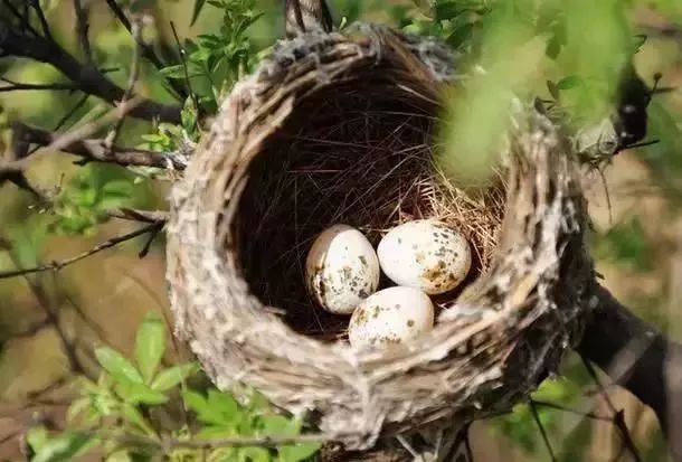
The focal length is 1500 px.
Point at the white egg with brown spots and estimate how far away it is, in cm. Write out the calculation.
Location: (425, 256)
Edge pixels: (377, 248), (471, 262)
Size in the image = √((471 − 377)² + (262 − 248)²) = 95 px
True size ≈ 2.0 cm
Depth = focal length × true size / size in the image = 1500 × 2.0 / 95 = 31.6 cm
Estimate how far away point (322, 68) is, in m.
0.286
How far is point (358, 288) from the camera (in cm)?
31.9
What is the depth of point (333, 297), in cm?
31.8
